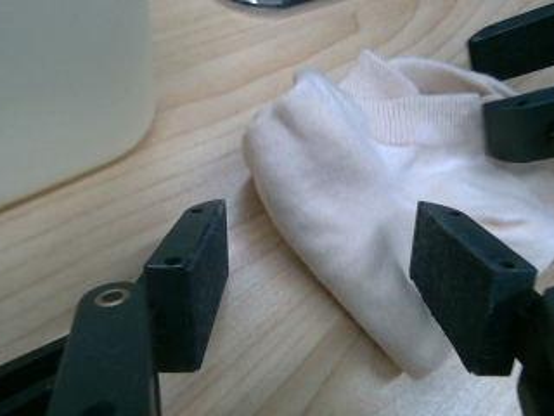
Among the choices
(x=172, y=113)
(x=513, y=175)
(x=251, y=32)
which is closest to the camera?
(x=513, y=175)

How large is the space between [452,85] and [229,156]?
0.264 feet

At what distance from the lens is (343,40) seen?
0.18 meters

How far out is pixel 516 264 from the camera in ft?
0.21

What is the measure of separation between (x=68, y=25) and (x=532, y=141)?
12.1 centimetres

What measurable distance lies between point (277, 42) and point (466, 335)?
14.9 cm

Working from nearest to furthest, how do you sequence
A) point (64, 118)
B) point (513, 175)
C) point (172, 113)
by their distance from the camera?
point (64, 118)
point (513, 175)
point (172, 113)

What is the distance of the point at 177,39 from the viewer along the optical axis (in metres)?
0.16

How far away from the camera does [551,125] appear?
0.10 m

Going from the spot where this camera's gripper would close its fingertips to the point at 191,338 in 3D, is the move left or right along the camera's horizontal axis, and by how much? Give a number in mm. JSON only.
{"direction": "left", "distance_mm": 28}

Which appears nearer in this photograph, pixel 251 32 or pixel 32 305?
pixel 32 305

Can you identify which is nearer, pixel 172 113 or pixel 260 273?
pixel 260 273

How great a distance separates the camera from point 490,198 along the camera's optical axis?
0.10 m

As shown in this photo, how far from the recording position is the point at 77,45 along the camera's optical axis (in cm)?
8.4

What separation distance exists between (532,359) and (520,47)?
13.9 centimetres

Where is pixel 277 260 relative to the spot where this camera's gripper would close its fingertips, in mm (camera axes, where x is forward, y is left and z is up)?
(4, 11, -9)

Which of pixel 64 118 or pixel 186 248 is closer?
pixel 186 248

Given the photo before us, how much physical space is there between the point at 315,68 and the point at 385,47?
0.04m

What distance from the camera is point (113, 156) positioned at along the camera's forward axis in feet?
0.39

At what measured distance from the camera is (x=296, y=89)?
92 mm

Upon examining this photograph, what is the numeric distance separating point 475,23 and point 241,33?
139mm

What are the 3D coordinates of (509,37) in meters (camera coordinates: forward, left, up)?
(0.149, -0.094, 0.069)

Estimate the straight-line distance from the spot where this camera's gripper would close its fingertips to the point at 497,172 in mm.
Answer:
61

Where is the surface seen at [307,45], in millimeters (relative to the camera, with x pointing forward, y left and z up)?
(176, -14, 76)

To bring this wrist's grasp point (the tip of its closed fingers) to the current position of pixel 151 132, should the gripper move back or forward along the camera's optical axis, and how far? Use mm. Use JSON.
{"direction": "forward", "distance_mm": 22}

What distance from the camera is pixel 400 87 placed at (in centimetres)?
11.8

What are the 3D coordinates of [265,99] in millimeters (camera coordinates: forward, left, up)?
(153, 5, 44)
